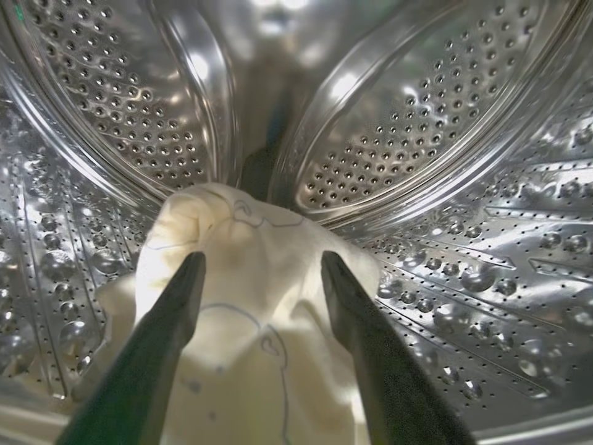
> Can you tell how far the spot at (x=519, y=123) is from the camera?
24.1 centimeters
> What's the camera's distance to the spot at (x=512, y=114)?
24.4 centimeters
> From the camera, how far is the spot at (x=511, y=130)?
24.3 centimeters
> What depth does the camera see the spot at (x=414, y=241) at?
26.2 centimeters
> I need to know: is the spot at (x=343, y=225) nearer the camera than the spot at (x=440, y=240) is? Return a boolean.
false
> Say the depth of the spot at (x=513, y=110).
24.3 centimeters
